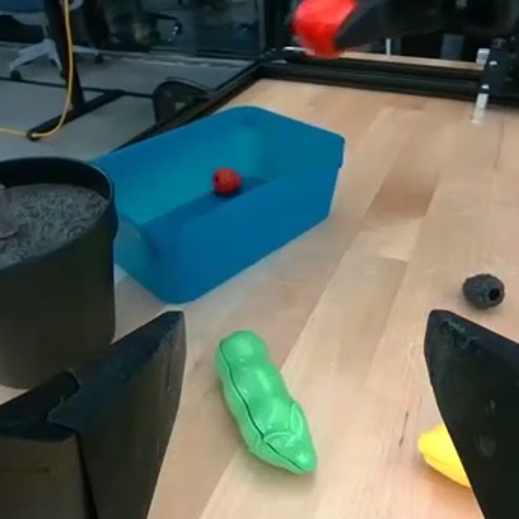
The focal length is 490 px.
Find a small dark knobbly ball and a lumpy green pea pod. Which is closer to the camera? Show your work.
Small dark knobbly ball: at (484, 292), depth ≈ 30.9 cm
Lumpy green pea pod: at (265, 410), depth ≈ 23.2 cm
Comparison: 23.2 < 30.9
Closer to the camera: lumpy green pea pod
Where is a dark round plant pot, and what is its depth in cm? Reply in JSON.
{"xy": [27, 315], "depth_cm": 23.9}
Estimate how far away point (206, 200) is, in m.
0.445
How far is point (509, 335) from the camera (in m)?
0.301
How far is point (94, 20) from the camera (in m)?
3.662
